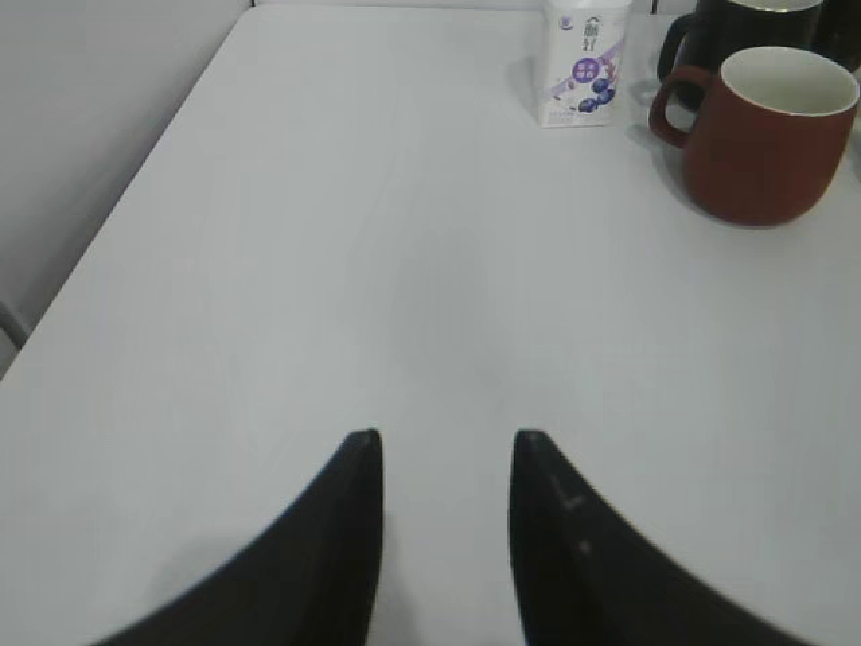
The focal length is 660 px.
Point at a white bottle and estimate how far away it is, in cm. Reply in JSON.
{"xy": [584, 30], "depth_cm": 45.6}
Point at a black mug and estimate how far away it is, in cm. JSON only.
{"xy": [721, 27], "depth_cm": 47.6}
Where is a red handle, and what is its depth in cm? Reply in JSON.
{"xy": [701, 77], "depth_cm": 43.4}
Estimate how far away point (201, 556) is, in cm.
28.9
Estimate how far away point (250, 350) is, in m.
0.367
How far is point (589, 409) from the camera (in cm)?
33.7
